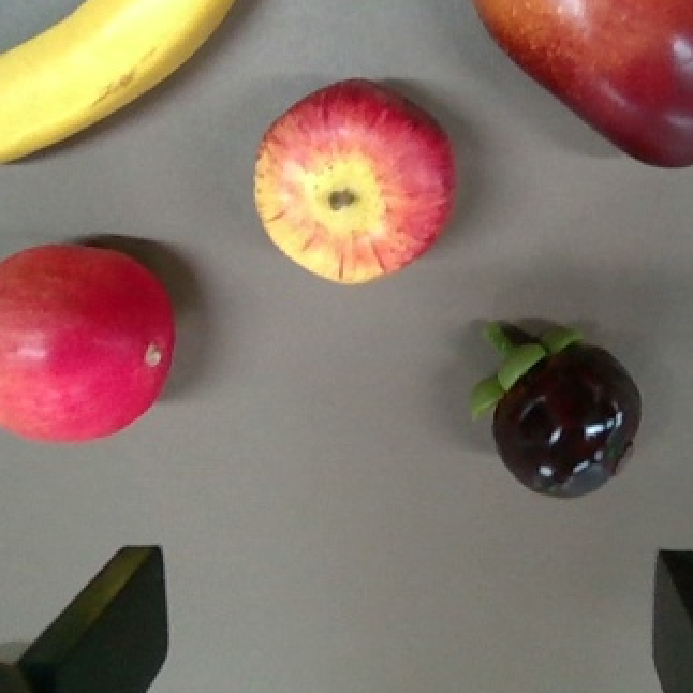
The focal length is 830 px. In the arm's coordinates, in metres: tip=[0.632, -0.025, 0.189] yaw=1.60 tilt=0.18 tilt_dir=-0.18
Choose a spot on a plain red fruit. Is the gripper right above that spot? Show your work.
Plain red fruit: pixel (61, 342)
Spot straight below the gripper: (454, 303)
Error right in the image ≈ -0.137 m
Error up in the image ≈ 0.008 m (measured in the arm's xy plane; from this camera angle, the point appears below the landing spot)
Image right, in the arm's axes = (cos(yaw), sin(yaw)) = (cos(1.60), sin(1.60)) = (-0.029, 1.000)
Image up, in the arm's axes = (-sin(yaw), cos(yaw)) = (-1.000, -0.029)
Move = error right * image right + error up * image up = -0.137 * (-0.029, 1.000) + 0.008 * (-1.000, -0.029) = (-0.004, -0.137) m
Target = tip + move = (0.632, -0.025) + (-0.004, -0.137) = (0.628, -0.162) m
Length of the move = sqrt((-0.004)^2 + (-0.137)^2) = 0.137 m
Lined up (within 0.02 m)? 0.137 >= 0.02, so no
